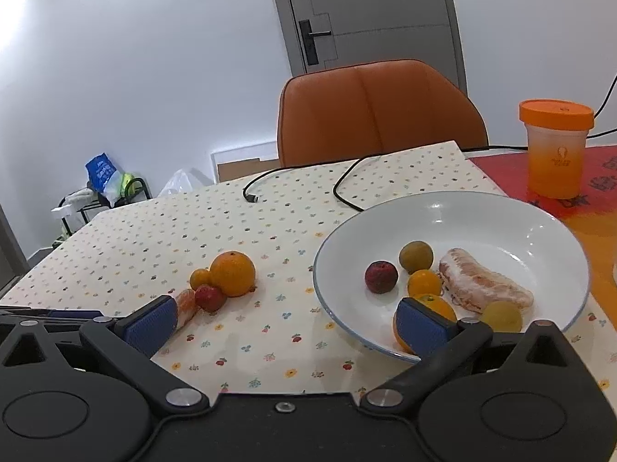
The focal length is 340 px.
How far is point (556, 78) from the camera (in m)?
0.734
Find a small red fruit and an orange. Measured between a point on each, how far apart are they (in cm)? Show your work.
Small red fruit: pixel (207, 298), depth ≈ 27.6 cm
Orange: pixel (230, 271), depth ≈ 28.7 cm
Gap in the image plane ≈ 2.8 cm
Depth gap = 28.7 - 27.6 = 1.1 cm
Straight-line distance = sqrt(gap in the image plane^2 + depth gap^2) = sqrt(2.8^2 + 1.1^2) = 3.0 cm
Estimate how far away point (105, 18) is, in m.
1.539
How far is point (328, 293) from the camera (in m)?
0.222
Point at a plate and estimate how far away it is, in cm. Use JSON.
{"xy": [513, 238], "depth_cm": 24.4}
